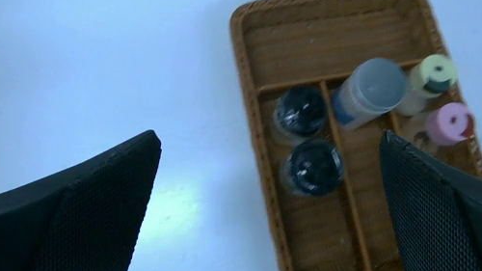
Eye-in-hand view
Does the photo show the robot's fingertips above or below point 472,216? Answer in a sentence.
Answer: In the photo, the robot's fingertips are above point 472,216.
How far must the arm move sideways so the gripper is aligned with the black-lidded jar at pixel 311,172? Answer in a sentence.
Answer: The left/right gap between the gripper fingers and the black-lidded jar at pixel 311,172 measures 0.037 metres right.
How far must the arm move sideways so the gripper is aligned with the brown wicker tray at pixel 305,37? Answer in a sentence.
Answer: The left/right gap between the gripper fingers and the brown wicker tray at pixel 305,37 measures 0.037 metres right.
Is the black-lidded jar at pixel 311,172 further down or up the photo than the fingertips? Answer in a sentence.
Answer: In the photo, the black-lidded jar at pixel 311,172 appears further down.
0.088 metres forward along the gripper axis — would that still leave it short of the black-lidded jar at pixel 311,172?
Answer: Yes.
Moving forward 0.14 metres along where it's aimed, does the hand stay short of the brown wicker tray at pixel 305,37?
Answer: Yes.
